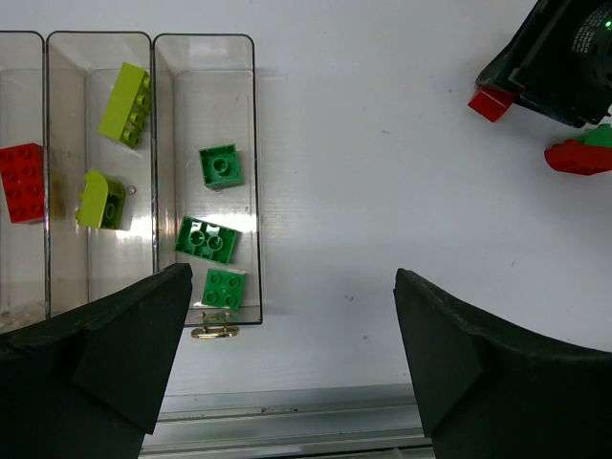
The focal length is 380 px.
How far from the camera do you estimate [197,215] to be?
1.127ft

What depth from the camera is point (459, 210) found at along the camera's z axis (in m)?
0.361

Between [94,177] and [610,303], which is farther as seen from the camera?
[610,303]

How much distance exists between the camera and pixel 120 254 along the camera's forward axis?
1.105 feet

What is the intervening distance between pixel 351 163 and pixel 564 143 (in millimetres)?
199

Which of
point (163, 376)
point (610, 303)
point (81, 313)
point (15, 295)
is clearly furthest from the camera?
point (610, 303)

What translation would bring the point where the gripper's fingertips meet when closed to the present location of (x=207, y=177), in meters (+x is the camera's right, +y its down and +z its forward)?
(-0.080, -0.066, 0.181)

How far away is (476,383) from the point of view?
0.078m

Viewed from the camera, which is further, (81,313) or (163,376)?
(163,376)

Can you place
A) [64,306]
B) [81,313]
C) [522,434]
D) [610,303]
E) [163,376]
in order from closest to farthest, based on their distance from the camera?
[522,434]
[81,313]
[163,376]
[64,306]
[610,303]

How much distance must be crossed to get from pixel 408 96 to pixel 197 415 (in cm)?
36.0

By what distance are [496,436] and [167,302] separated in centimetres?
10.1

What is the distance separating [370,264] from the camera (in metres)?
0.354

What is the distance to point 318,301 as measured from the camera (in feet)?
1.148

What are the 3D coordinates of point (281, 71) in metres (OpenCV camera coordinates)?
(-0.023, -0.153, 0.353)

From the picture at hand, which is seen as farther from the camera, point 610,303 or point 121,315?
point 610,303

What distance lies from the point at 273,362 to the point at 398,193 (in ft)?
0.645

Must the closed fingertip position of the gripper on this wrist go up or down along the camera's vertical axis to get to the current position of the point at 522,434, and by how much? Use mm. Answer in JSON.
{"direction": "down", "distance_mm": 19}

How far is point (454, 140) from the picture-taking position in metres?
0.363

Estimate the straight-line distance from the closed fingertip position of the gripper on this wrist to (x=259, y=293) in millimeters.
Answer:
203

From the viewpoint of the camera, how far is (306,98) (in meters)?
0.354

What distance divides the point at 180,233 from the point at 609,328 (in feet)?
1.383

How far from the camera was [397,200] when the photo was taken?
35.7 cm

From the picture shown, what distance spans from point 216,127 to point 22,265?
0.212 meters

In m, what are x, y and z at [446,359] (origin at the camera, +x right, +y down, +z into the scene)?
(0.036, 0.032, 0.095)

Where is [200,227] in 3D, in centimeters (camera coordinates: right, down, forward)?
(-9.1, -0.5, 32.2)

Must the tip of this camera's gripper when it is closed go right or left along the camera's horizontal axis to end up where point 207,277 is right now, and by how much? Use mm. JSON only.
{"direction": "left", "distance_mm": 78}
